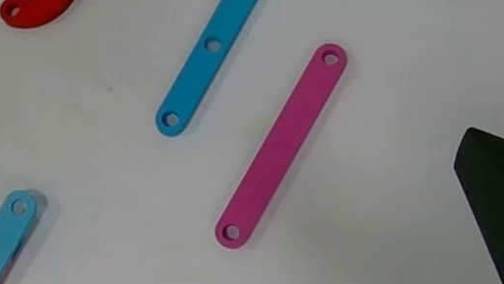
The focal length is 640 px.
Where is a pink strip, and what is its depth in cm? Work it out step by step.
Location: (301, 110)
Endpoints: (224, 246), (338, 46)
Apparent size = sqrt((338 - 224)^2 + (246 - 46)^2) = 230 px
True size ≈ 13.0 cm
Distance from the camera = focal length * true size / apparent size = 640 * 13.0 / 230 = 36.2 cm
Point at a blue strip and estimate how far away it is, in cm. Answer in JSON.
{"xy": [2, 242], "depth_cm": 36.3}
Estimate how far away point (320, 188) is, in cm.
34.7
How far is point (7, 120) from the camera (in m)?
0.395
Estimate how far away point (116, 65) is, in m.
0.389
